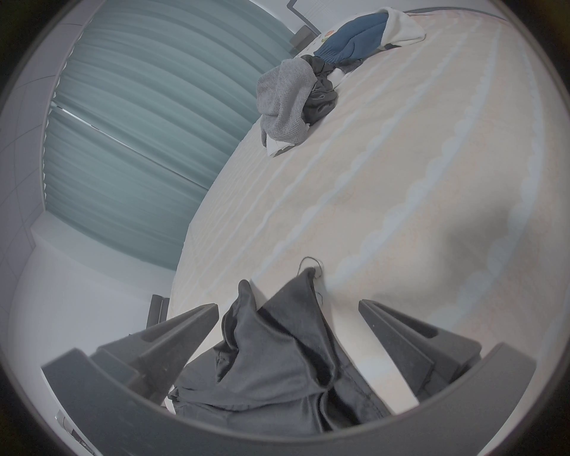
Tell me how far into the scene point (233, 324) sits, measured from the camera. Tell me briefly.
About 0.203 m from the camera.
Tell me how far into the scene point (146, 204) sits, measured from the camera. Tell me briefly.
About 1.395 m from the camera.
Tell me how far into the scene point (321, 213) sits, measured from the camera. Tell me briefly.
About 0.171 m from the camera.
Tell me how far into the scene point (334, 316) sits, measured from the camera. Tell me briefly.
About 0.115 m from the camera.
Tell me how far into the scene point (374, 296) sits, measured from the camera. Tell me briefly.
About 0.099 m from the camera.
Tell me how far into the scene point (340, 229) sits, measured from the camera. Tell me briefly.
About 0.146 m from the camera.
